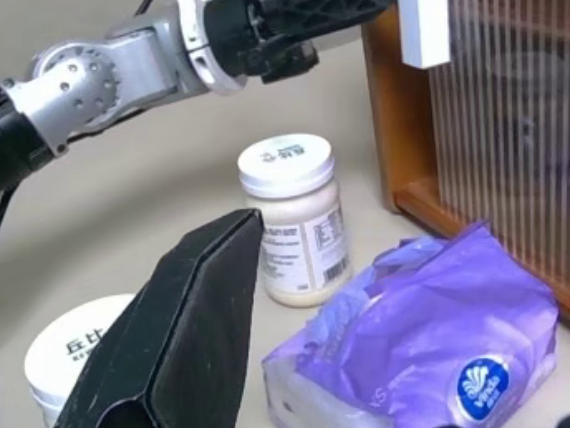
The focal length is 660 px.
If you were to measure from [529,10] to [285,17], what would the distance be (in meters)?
0.127

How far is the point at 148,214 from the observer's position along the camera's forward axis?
488 millimetres

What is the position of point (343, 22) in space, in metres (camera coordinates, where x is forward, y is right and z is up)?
(0.331, 0.031, 0.100)

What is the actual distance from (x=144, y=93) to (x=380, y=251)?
170 mm

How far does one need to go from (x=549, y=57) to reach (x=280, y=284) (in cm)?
19.9

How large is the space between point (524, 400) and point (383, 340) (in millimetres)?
80

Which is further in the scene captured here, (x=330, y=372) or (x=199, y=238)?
(x=330, y=372)

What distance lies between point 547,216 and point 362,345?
0.122m

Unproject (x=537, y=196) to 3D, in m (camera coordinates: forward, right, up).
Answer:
(0.313, 0.127, 0.008)

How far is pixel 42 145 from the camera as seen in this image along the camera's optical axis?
360 mm

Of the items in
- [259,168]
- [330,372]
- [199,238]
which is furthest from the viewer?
[259,168]

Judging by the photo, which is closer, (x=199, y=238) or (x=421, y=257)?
(x=199, y=238)

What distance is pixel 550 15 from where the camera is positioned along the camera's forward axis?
10.00 inches

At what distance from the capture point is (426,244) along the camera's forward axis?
0.302 m

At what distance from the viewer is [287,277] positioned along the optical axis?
383 mm

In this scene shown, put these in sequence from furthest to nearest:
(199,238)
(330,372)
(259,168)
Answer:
1. (259,168)
2. (330,372)
3. (199,238)

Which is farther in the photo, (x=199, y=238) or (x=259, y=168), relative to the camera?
(x=259, y=168)

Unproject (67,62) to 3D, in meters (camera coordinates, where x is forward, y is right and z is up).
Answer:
(0.355, -0.116, 0.082)

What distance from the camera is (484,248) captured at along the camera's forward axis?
0.286 meters

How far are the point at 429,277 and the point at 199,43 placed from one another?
0.582 feet

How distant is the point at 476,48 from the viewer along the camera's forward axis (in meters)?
0.307

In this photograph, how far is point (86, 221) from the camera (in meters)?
0.491

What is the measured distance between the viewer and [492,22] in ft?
0.943
